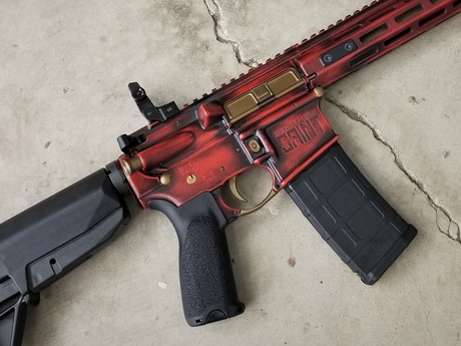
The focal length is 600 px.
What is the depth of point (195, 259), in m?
0.53
